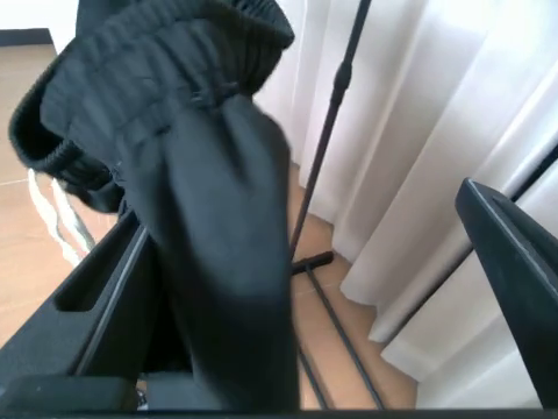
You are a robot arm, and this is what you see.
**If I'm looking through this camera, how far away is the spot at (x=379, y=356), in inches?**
The camera is 49.1 inches from the spot at (x=379, y=356).

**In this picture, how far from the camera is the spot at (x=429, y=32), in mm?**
It's roughly 760 millimeters from the lens.

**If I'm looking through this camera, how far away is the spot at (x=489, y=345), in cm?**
Depth: 80.7 centimeters.

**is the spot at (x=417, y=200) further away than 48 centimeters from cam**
yes

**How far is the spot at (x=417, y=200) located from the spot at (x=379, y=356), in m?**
About 0.607 meters apart.

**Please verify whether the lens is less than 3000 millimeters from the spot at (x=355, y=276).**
yes

